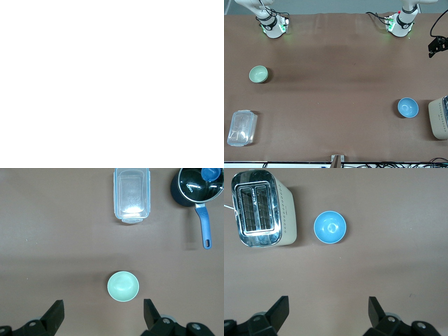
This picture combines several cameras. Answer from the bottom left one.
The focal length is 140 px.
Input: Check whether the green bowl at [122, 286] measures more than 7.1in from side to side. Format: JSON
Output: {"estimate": false}
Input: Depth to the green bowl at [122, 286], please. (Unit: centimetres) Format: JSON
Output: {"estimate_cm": 62.9}
